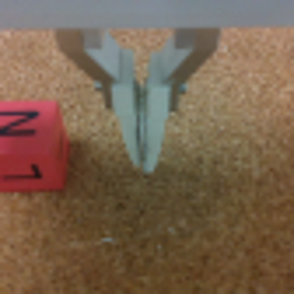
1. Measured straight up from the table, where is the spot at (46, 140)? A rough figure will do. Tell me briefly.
Relative to the table, the height of the spot at (46, 140) is 3cm.
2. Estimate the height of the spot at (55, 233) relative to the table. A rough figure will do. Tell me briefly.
Measured up from the table, the spot at (55, 233) is at 0cm.
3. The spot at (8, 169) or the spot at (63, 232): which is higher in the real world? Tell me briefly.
The one that's higher is the spot at (8, 169).
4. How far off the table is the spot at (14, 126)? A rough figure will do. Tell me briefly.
Relative to the table, the height of the spot at (14, 126) is 3cm.
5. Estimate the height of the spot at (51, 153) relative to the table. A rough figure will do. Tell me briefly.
Measured up from the table, the spot at (51, 153) is at 3cm.
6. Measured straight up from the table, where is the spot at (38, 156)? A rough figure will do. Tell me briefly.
Relative to the table, the height of the spot at (38, 156) is 3cm.
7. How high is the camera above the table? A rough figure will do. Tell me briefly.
The camera is 17cm above the table.
